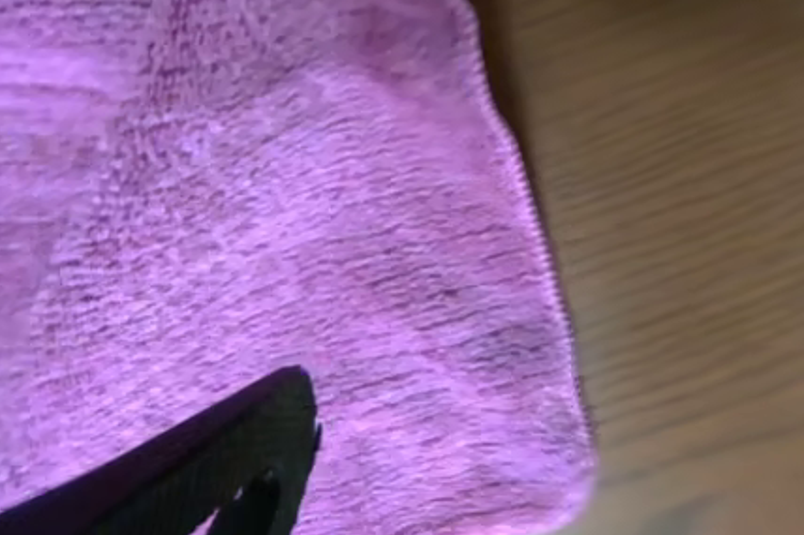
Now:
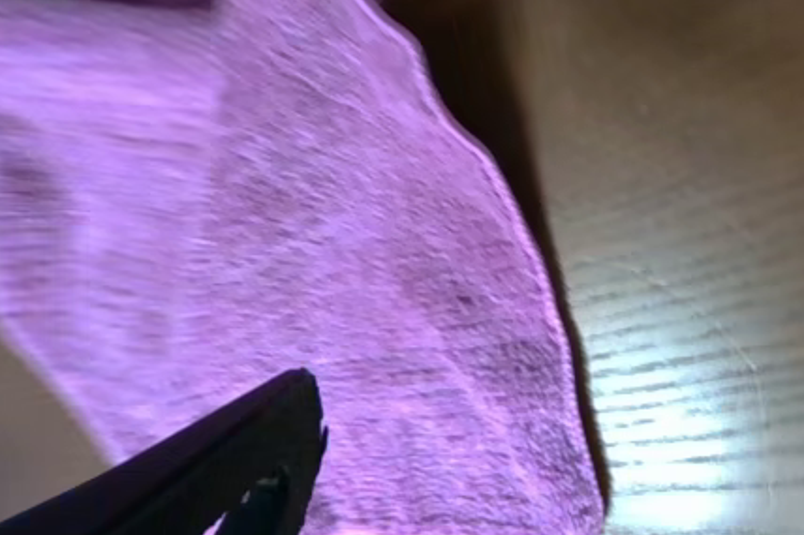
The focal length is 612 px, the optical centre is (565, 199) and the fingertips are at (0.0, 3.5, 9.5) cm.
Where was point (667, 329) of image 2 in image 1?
[657, 288]
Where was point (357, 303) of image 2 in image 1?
[295, 318]
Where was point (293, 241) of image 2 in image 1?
[220, 254]
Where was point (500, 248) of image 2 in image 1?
[494, 234]
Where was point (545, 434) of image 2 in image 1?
[548, 410]
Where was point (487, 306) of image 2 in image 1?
[476, 296]
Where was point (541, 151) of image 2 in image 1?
[536, 130]
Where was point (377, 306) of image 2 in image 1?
[326, 317]
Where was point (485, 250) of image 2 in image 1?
[475, 237]
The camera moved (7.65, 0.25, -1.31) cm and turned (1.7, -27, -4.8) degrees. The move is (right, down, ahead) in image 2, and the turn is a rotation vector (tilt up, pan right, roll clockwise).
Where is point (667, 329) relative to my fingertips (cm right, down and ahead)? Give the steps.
In image 1: (657, 288)
Lens distortion: small
Without the rotation = (657, 288) rotated by (-1.7, 27, 4.8) degrees = (992, 351)
Disparity in x = 992 - 667 = 325 px
Pixels from centre = 992 - 565 = 427 px
Depth = (focal length × move right - pixels from centre × move ahead) / disparity = (612 × 7.65 - 427 × (-1.31)) / 325 = (4681.8 - (-559.37)) / 325 = 5241.17 / 325 = 16.1 cm
Right of the camera = (x - centre x) × depth / focal length = (667 - 565) × 16.1 / 612 = 2.7 cm
Down from the camera = (y - centre y) × depth / focal length = (329 - 199) × 16.1 / 612 = 3.4 cm
Offset = (right, down, depth) - fingertips = (2.7, 3.4, 16.1) - (0.0, 3.5, 9.5) = (2.7, -0.1, 6.6) cm
Is that point where the fingertips would close? no
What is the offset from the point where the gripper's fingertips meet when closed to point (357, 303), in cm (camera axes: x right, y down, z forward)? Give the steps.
In image 1: (295, 318)
Lens distortion: small
Without the rotation = (295, 318) rotated by (-1.7, 27, 4.8) degrees = (589, 316)
Disparity in x = 589 - 357 = 232 px
Pixels from centre = 589 - 565 = 24 px
Depth = (focal length × move right - pixels from centre × move ahead) / disparity = (612 × 7.65 - 24 × (-1.31)) / 232 = (4681.8 - (-31.44)) / 232 = 4713.24 / 232 = 20.3 cm
Right of the camera = (x - centre x) × depth / focal length = (357 - 565) × 20.3 / 612 = -6.9 cm
Down from the camera = (y - centre y) × depth / focal length = (303 - 199) × 20.3 / 612 = 3.4 cm
Offset = (right, down, depth) - fingertips = (-6.9, 3.4, 20.3) - (0.0, 3.5, 9.5) = (-6.9, -0.1, 10.8) cm
Is that point where the fingertips would close? no
